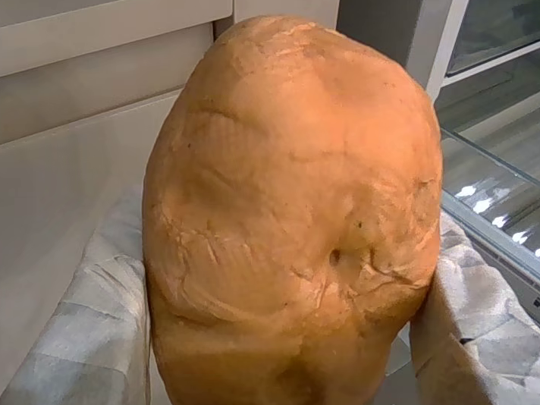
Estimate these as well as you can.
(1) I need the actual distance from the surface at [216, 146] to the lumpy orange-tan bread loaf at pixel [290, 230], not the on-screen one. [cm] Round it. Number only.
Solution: 2
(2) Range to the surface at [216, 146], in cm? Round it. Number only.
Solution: 10
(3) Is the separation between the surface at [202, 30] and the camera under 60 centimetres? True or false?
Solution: true
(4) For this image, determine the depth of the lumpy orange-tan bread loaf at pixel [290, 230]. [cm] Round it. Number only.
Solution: 10
